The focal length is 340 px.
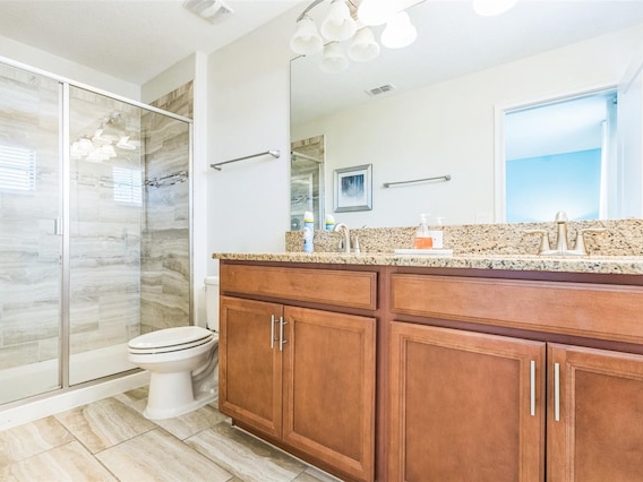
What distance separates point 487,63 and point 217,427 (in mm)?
2097

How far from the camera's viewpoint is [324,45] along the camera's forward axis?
190 cm

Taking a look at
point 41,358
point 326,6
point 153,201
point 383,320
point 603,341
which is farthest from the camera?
point 153,201

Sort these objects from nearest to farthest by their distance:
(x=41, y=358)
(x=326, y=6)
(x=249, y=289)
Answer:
(x=249, y=289)
(x=326, y=6)
(x=41, y=358)

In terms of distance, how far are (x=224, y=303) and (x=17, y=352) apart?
1.81 m

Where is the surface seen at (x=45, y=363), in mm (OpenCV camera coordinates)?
(-1836, 818, 2264)

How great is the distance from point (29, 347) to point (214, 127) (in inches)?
78.4

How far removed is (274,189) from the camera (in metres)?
2.13

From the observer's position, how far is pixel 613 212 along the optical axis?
3.92ft

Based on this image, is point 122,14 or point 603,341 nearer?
point 603,341

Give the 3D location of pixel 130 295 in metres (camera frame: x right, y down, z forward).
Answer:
(-1.60, 0.46, 2.85)

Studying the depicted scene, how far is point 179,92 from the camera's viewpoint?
2.69m

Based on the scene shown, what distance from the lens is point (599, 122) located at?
4.09 ft

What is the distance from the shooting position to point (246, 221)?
2.29m

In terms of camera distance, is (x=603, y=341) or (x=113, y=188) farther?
(x=113, y=188)

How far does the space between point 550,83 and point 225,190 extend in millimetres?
1963

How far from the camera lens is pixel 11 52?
2.39 meters

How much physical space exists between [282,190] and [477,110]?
1137 millimetres

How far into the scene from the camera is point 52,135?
7.55 ft

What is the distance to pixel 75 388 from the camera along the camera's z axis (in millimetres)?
1964

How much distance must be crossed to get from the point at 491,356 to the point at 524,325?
0.12 m

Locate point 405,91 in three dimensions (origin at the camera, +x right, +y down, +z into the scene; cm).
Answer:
(42, -74, 167)

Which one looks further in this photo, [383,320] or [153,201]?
[153,201]
